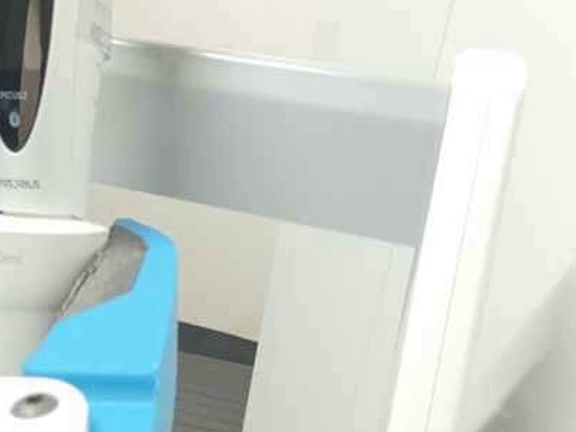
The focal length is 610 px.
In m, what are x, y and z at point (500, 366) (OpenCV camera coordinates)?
(0.087, 0.062, 0.272)

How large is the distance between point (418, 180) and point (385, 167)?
0.41 inches

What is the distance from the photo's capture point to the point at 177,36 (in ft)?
3.12

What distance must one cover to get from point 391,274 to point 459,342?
152mm

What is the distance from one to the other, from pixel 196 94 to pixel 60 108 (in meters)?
0.09

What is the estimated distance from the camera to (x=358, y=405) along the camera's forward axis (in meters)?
0.36

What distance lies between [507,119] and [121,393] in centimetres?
14.5

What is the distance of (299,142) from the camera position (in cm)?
19.7

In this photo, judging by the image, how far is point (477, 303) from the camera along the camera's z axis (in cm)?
18.7

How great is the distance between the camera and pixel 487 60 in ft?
0.61

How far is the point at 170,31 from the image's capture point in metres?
0.95

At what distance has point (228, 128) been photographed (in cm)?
20.0

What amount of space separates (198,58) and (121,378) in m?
0.14

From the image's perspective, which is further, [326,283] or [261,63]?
[326,283]

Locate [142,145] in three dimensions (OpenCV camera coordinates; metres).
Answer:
(-0.050, -0.024, 0.205)

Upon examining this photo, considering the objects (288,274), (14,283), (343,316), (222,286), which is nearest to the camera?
(14,283)

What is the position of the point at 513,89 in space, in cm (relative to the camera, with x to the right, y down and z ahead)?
(6.4, -3.7, 18.3)

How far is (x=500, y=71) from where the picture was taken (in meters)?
0.18

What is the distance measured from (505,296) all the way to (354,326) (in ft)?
0.39

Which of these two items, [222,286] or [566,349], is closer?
[566,349]

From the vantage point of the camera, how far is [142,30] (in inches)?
37.71

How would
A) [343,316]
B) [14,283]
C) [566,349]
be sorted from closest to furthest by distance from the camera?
[14,283], [566,349], [343,316]

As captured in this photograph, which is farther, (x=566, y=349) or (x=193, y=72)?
(x=566, y=349)
